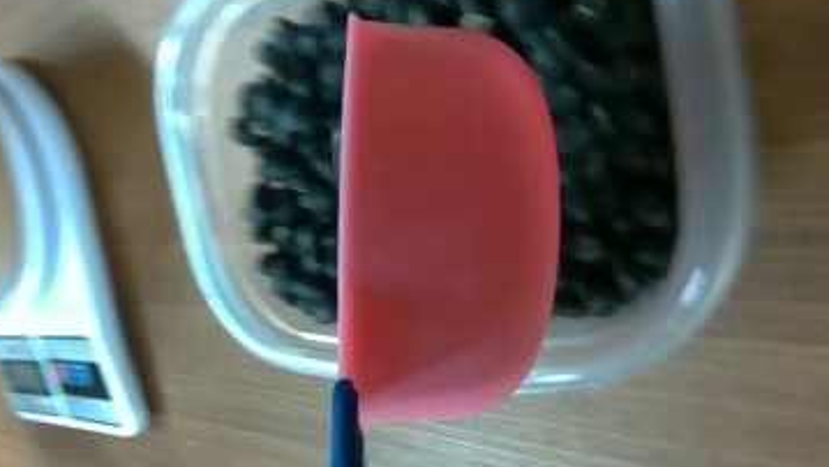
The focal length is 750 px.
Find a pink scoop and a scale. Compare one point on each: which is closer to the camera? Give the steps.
Pink scoop: pixel (451, 188), depth ≈ 11.1 cm
Scale: pixel (51, 331), depth ≈ 42.9 cm
Compare the depths: 11.1 < 42.9
Closer: pink scoop
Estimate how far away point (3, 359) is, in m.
0.493
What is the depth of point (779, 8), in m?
0.183
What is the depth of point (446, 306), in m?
0.111
